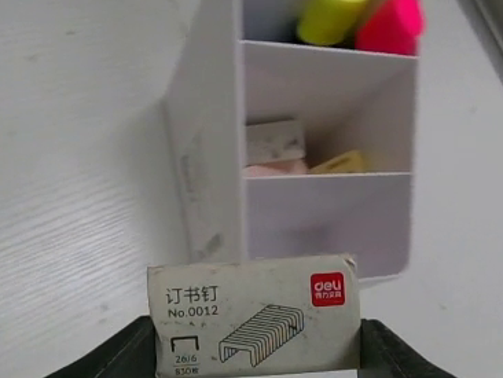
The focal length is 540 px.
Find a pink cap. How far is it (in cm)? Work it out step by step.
Pixel: (392, 32)
Edge pixels: (375, 11), (415, 47)
Apparent span = sqrt((415 - 375)^2 + (47 - 11)^2) = 54 px
Real span: about 2.6 cm
Depth = focal length * real span / apparent span = 540 * 2.6 / 54 = 26.0 cm
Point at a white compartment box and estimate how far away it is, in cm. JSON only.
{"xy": [242, 73], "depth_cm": 23.3}
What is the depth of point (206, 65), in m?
0.24
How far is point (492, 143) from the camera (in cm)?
43.7
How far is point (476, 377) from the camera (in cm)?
37.3
